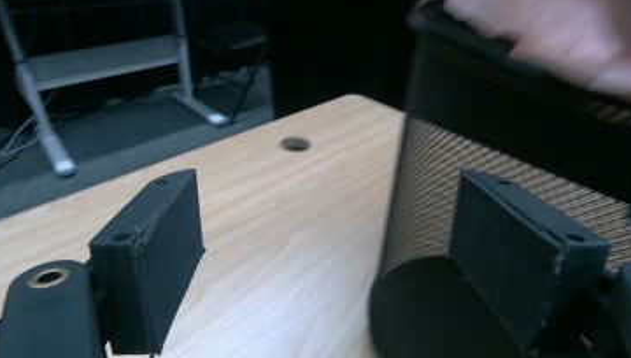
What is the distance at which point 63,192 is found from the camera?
4.873 ft

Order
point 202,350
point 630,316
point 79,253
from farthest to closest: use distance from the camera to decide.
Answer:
point 79,253 → point 202,350 → point 630,316

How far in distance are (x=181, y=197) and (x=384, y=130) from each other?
0.63 meters

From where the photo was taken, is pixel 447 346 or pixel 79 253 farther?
pixel 79 253

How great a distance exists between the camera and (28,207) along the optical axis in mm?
1388

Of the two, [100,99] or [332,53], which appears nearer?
[332,53]

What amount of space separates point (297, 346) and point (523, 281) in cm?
28.7

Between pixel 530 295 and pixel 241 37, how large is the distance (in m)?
2.12

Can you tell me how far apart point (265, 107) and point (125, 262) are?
2.28 meters

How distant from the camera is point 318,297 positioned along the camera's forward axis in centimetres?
37.5

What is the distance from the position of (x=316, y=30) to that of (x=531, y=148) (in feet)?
3.84

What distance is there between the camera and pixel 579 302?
7.2cm

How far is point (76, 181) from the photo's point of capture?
155.4 centimetres

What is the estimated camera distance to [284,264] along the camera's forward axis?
408 millimetres

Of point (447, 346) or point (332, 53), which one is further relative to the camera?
point (332, 53)

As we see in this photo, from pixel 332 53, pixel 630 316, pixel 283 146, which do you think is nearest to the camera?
pixel 630 316

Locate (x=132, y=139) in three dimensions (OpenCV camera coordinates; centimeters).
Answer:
(-92.7, -19.9, 187.6)

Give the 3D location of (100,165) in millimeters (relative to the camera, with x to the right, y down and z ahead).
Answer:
(-973, -59, 1668)

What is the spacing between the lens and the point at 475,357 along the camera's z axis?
0.24 meters

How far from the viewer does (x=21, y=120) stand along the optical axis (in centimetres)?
181.3

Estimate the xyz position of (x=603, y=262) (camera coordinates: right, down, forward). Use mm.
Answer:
(52, 15, 70)

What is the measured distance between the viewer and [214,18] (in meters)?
2.29

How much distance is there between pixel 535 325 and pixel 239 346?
0.30 metres
